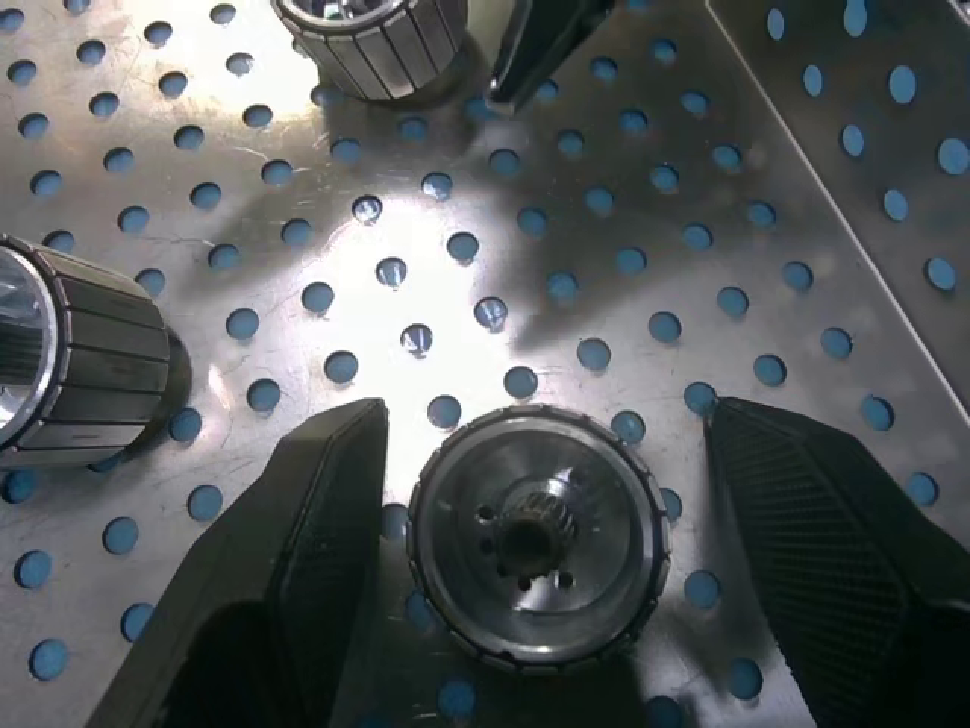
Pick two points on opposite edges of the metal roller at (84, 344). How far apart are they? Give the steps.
True span ~ 3.2 cm
Endpoints: (84, 263), (84, 463)
Span in pixels = 463 - 263 = 200 px
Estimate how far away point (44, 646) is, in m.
0.097
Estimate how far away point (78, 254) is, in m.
0.117
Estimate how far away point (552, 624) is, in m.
0.082
